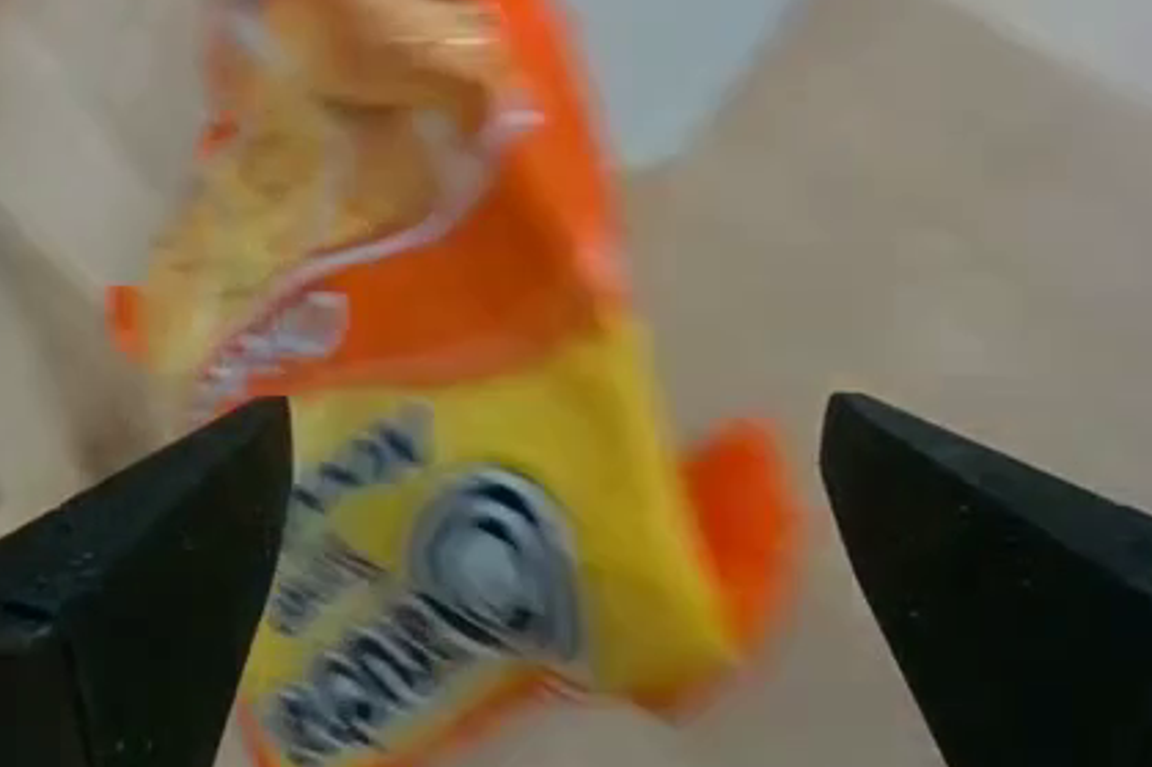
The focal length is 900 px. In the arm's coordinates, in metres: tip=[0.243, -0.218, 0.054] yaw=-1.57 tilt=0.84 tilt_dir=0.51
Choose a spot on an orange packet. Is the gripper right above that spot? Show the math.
Orange packet: pixel (419, 353)
Going straight down, the gripper lands at: (582, 443)
Gap right in the picture ~ -0.018 m
Gap up in the picture ~ 0.011 m
Picture right, in the arm's axes = (cos(yaw), sin(yaw)) = (cos(-1.57), sin(-1.57)) = (0.001, -1.000)
Picture up, in the arm's axes = (-sin(yaw), cos(yaw)) = (1.000, 0.001)
Move = gap right * picture right + gap up * picture up = -0.018 * (0.001, -1.000) + 0.011 * (1.000, 0.001) = (0.011, 0.018) m
Goal = tip + move = (0.243, -0.218) + (0.011, 0.018) = (0.254, -0.200) m
Distance to move = sqrt(0.011**2 + 0.018**2) = 0.021 m
Lined up (within 0.02 m)? 0.021 >= 0.02, so no
